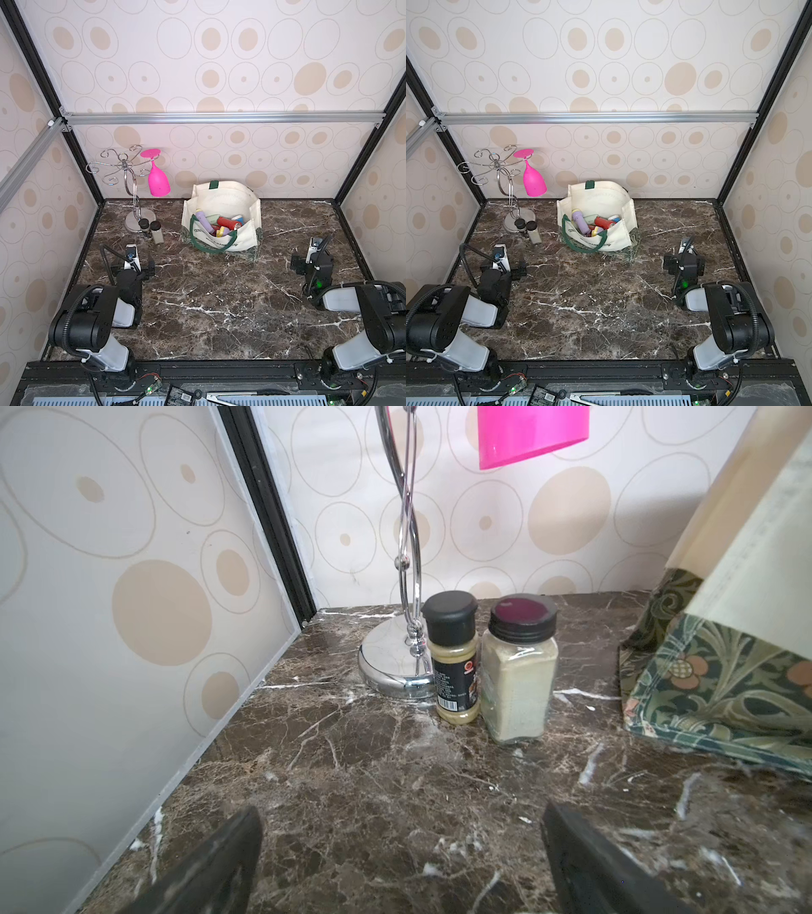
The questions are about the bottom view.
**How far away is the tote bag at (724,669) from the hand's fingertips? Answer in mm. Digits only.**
227

